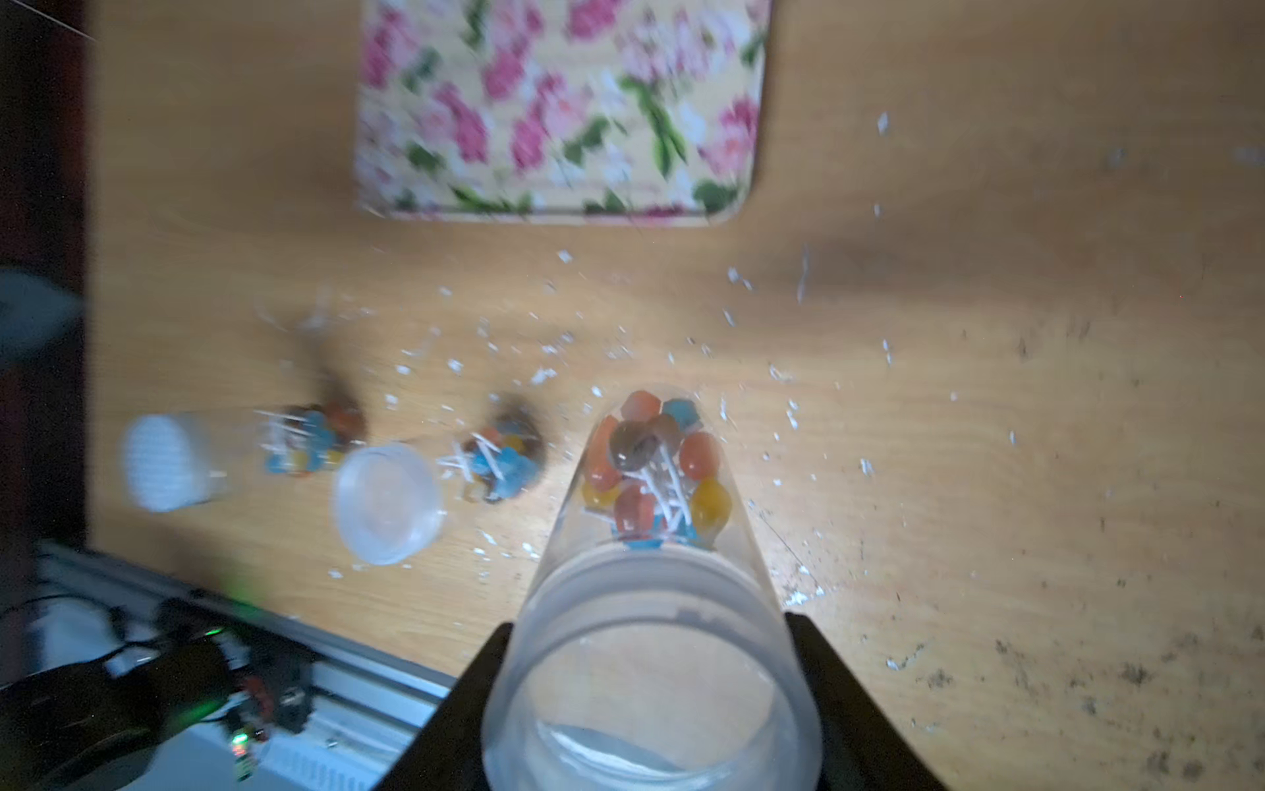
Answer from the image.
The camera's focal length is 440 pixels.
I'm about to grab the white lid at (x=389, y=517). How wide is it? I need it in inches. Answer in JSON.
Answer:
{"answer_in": 2}
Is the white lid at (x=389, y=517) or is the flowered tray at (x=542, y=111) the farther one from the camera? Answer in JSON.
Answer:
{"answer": "flowered tray"}
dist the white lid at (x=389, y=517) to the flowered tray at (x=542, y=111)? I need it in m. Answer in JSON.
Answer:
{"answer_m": 0.26}
